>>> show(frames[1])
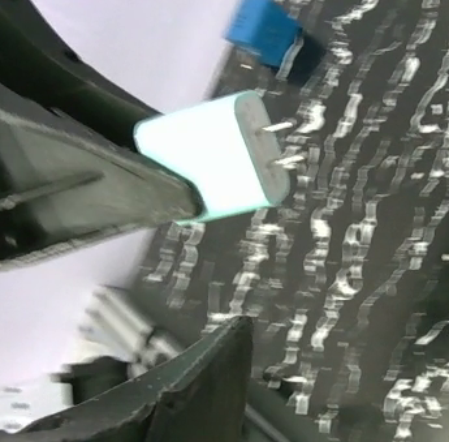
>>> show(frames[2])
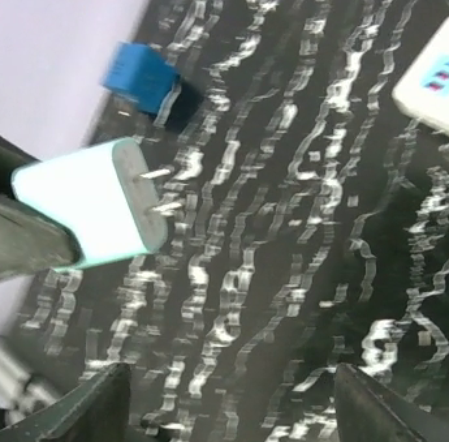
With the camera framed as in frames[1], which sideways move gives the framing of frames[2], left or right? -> Right.
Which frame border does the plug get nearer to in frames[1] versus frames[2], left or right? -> Right.
